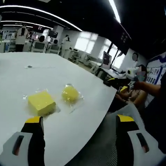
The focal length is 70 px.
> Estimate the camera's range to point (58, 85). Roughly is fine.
411 mm
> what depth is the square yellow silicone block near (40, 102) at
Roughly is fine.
208 mm
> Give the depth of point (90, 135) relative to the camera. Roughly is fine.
215 mm
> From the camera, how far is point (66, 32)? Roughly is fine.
5386 mm
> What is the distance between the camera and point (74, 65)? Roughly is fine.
948 mm
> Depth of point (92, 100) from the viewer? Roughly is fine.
426 mm
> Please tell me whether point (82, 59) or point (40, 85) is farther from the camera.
point (82, 59)
